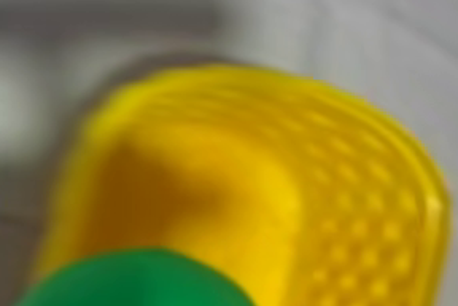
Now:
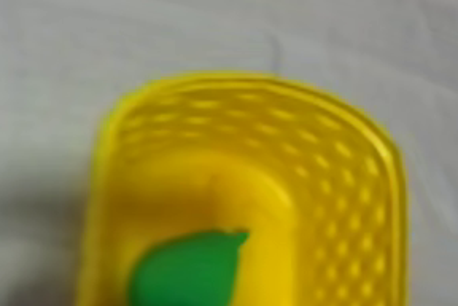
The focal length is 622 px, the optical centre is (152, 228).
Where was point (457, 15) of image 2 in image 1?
out of view
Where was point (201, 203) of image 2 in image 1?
[192, 190]
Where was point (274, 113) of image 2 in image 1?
[307, 116]
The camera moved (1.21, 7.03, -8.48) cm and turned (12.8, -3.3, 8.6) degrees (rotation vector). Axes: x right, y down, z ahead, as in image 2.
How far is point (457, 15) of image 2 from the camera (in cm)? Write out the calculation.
In image 1: out of view, so can't triangulate
Depth by eye ≈ 52.1 cm
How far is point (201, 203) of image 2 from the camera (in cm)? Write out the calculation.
In image 1: (192, 190)
Lens distortion: small
With the camera's turn undone = (192, 190) rotated by (-12.8, 3.3, -8.6) degrees = (233, 321)
Shift in y = 321 − 203 = 118 px
Pixels from centre = 321 − 228 = 93 px
Depth = (focal length × move down − pixels from centre × move ahead) / shift = (622 × 7.03 − 93 × (-8.48)) / 118 = (4372.66 − (-788.64)) / 118 = 5161.3 / 118 = 43.7 cm
